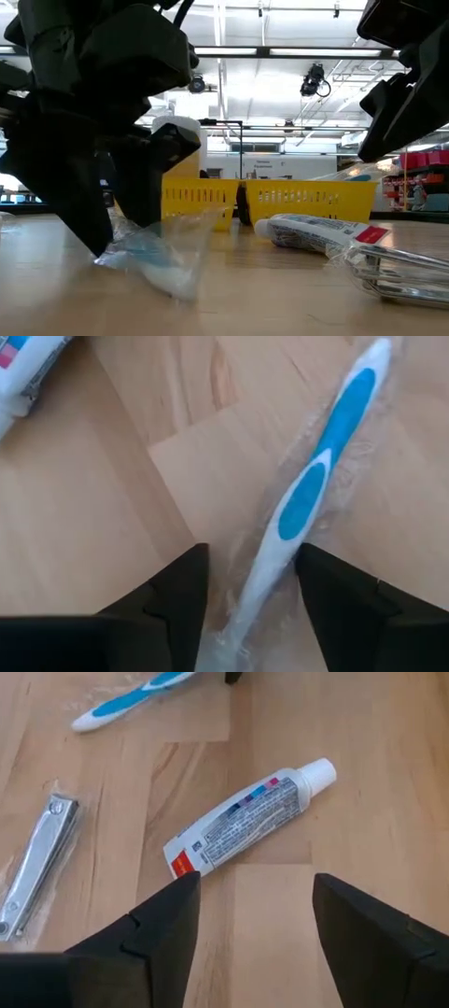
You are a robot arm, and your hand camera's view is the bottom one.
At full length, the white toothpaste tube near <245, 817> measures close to 3.9 inches.
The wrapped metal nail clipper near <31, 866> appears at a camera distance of 7.2 inches.
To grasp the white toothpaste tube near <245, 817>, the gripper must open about 1.0 inches.
